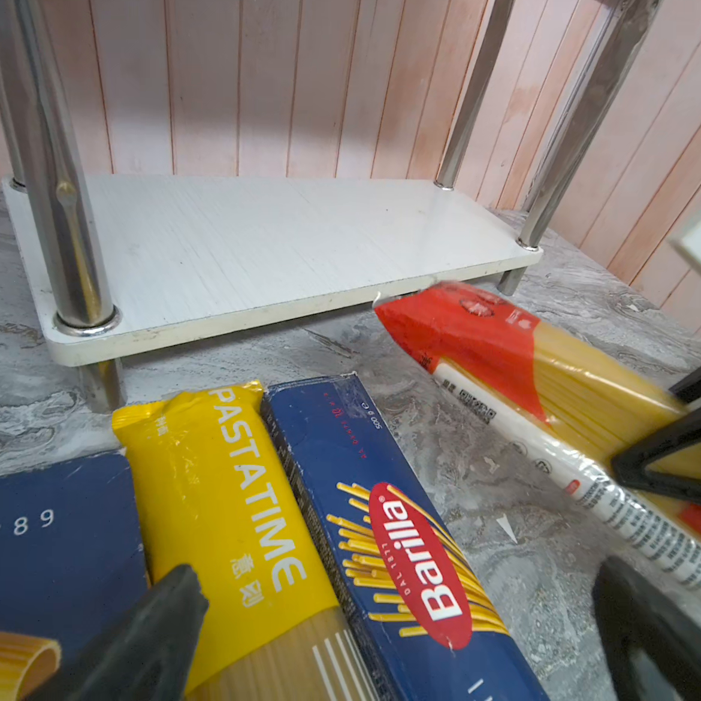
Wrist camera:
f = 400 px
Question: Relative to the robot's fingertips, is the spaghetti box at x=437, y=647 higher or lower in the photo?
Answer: lower

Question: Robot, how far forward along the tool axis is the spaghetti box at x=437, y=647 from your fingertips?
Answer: about 4.6 cm

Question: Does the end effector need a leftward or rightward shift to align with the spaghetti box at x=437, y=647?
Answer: right

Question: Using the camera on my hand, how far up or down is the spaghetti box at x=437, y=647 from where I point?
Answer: down: 10.6 cm

